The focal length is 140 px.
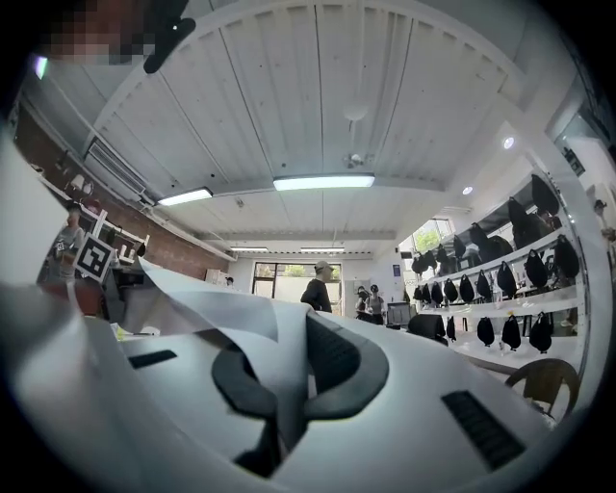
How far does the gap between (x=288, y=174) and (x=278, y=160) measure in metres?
0.269

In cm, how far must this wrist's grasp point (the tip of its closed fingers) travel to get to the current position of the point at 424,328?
123.7

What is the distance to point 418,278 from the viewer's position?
1.863m

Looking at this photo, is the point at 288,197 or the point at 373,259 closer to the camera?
the point at 288,197

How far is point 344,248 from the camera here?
3.793 metres

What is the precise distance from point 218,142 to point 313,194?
5.126 ft

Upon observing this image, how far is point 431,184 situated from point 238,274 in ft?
18.398

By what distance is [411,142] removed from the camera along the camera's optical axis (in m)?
1.274

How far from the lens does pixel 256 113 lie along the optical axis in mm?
1126

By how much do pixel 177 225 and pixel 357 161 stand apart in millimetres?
4618

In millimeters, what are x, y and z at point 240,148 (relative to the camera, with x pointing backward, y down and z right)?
(-1517, -1143, -832)

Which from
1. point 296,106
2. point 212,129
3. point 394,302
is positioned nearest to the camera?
point 296,106

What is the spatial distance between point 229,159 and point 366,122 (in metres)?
1.706

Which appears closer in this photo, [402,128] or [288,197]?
[402,128]

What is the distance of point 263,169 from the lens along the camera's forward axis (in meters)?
1.846

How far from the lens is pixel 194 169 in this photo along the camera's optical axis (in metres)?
1.737

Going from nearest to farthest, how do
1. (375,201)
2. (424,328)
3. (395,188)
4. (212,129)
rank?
(424,328), (212,129), (395,188), (375,201)

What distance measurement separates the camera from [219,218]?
3.081 metres

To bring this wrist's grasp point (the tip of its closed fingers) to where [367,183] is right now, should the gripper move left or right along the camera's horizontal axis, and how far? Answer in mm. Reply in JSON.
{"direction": "right", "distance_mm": 689}

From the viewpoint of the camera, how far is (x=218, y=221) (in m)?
3.232

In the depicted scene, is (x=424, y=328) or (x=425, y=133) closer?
(x=424, y=328)

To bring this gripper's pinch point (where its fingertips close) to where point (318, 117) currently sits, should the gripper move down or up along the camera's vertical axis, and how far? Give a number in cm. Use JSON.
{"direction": "up", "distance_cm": 128.6}

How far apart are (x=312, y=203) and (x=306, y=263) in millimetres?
2695

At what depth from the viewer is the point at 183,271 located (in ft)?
11.101

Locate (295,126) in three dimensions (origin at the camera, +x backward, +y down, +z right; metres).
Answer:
(-1.288, -1.206, -0.133)

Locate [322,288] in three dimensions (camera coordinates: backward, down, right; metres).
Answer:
(-1.582, 0.527, 0.171)

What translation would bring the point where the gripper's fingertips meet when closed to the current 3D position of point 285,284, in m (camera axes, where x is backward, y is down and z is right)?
(-4.454, 1.340, -0.717)
